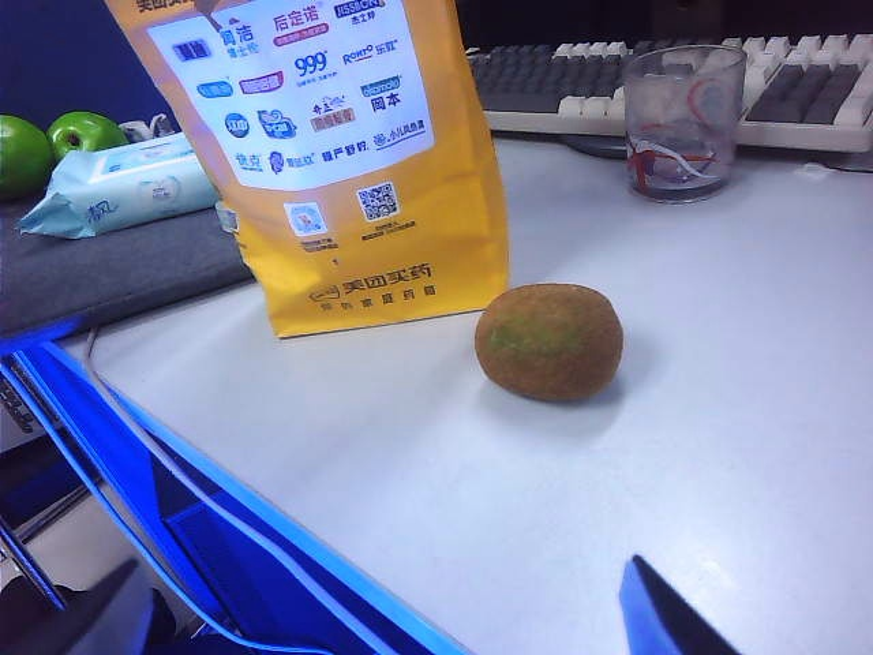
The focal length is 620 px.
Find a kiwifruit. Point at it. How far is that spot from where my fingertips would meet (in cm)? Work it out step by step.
Where the fingertips would meet: pixel (386, 567), depth ~ 9.6 cm
Kiwifruit: pixel (551, 341), depth ~ 28.1 cm
Forward = object depth - fingertip depth = 28.1 - 9.6 = 18.5 cm
Right of the fingertips ~ 5.8 cm
Down from the fingertips ~ -3.0 cm
Distance = sqrt(forward**2 + right**2 + down**2) = sqrt(18.5**2 + 5.8**2 + (-3.0)**2) = 19.6 cm
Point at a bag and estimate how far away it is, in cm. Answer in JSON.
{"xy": [329, 152], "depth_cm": 30.6}
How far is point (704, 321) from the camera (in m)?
0.339
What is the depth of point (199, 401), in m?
0.367
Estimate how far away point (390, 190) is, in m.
0.327
